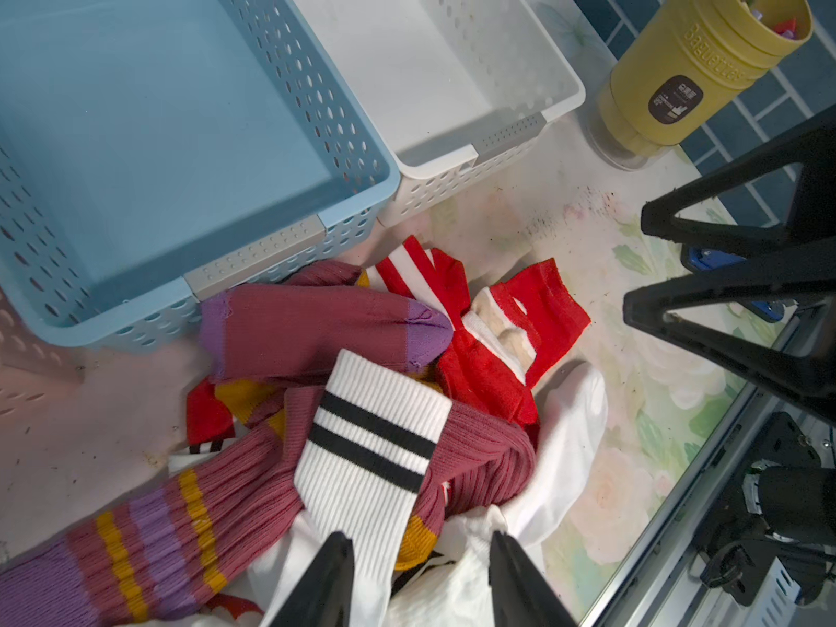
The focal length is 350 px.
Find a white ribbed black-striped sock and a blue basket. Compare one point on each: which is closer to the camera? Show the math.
White ribbed black-striped sock: pixel (382, 416), depth ≈ 19.8 cm
Blue basket: pixel (163, 158), depth ≈ 27.0 cm
Comparison: 19.8 < 27.0
Closer: white ribbed black-striped sock
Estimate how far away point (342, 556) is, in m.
0.079
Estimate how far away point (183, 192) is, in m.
0.269
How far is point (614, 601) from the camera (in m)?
0.301
